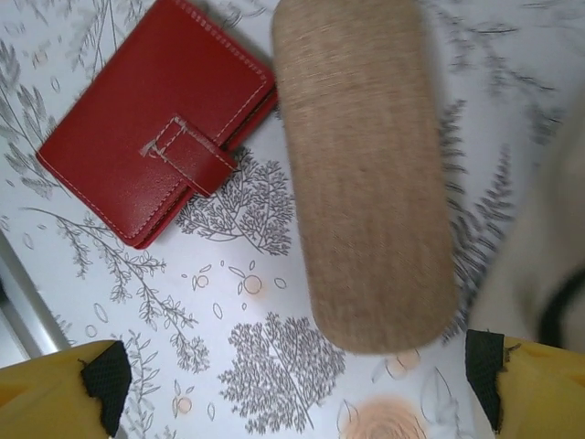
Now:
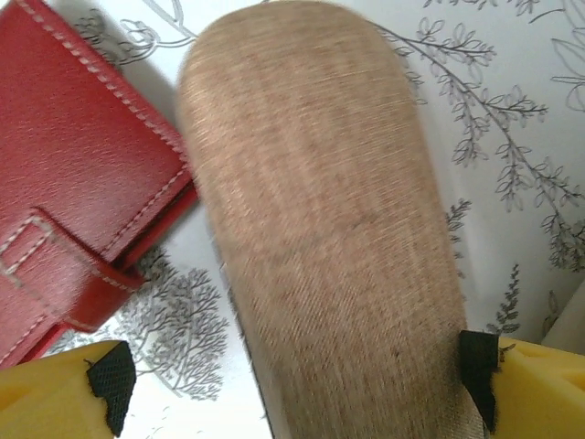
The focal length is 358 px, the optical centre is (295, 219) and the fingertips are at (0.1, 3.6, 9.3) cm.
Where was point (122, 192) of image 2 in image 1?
[226, 101]
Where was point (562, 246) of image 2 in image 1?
[539, 127]
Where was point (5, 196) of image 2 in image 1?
[159, 106]
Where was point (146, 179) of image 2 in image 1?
[241, 92]
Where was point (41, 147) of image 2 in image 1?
[180, 76]
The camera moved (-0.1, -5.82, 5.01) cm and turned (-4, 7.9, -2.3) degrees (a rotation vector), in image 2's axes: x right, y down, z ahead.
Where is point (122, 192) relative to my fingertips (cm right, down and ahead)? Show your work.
In image 1: (226, 101)
Lens distortion: small
Without the rotation = (226, 101) rotated by (4, -7.9, 2.3) degrees = (176, 64)
Shift in y = 64 - 192 = -128 px
Pixels from centre = 64 - 219 = -155 px
Depth = (focal length * move down - pixels from centre * move ahead) / shift = (358 * (-5.82) - (-155) * 5.01) / (-128) = (-2083.56 - (-776.55)) / (-128) = -1307.01 / (-128) = 10.2 cm
Right of the camera = (x - centre x) * depth / focal length = (122 - 295) * 10.2 / 358 = -4.9 cm
Down from the camera = (y - centre y) * depth / focal length = (192 - 219) * 10.2 / 358 = -0.8 cm
Offset = (right, down, depth) - fingertips = (-4.9, -0.8, 10.2) - (0.1, 3.6, 9.3) = (-5.0, -4.4, 0.9) cm
Between the fingers? no
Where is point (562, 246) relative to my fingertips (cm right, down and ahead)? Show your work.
In image 1: (539, 127)
Lens distortion: small
Without the rotation = (539, 127) rotated by (4, -7.9, 2.3) degrees = (480, 117)
Shift in y = 117 - 246 = -129 px
Pixels from centre = 117 - 219 = -102 px
Depth = (focal length * move down - pixels from centre * move ahead) / shift = (358 * (-5.82) - (-102) * 5.01) / (-129) = (-2083.56 - (-511.02)) / (-129) = -1572.54 / (-129) = 12.2 cm
Right of the camera = (x - centre x) * depth / focal length = (562 - 295) * 12.2 / 358 = 9.1 cm
Down from the camera = (y - centre y) * depth / focal length = (246 - 219) * 12.2 / 358 = 0.9 cm
Offset = (right, down, depth) - fingertips = (9.1, 0.9, 12.2) - (0.1, 3.6, 9.3) = (9.0, -2.7, 2.9) cm
Between the fingers? no
